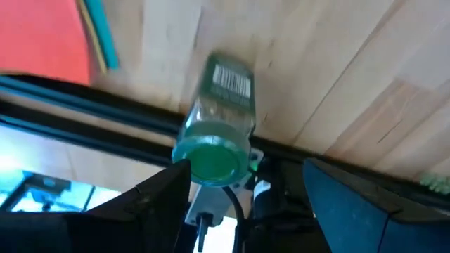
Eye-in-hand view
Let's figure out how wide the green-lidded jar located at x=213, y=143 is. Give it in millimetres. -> 40 millimetres.
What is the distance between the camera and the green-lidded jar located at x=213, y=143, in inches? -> 4.8 inches.
